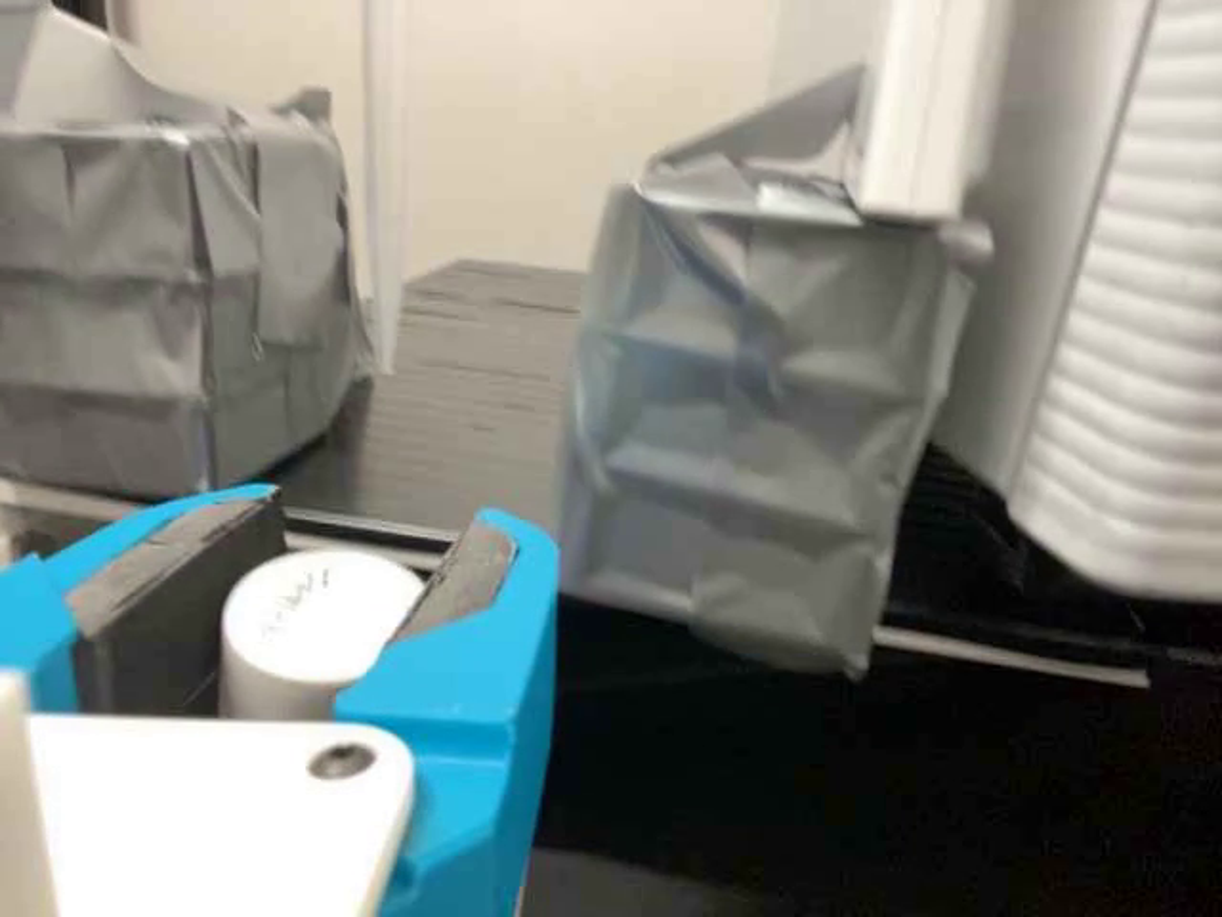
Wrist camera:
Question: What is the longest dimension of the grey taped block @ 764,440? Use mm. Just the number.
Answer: 154

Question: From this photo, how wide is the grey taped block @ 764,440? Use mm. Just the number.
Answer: 86

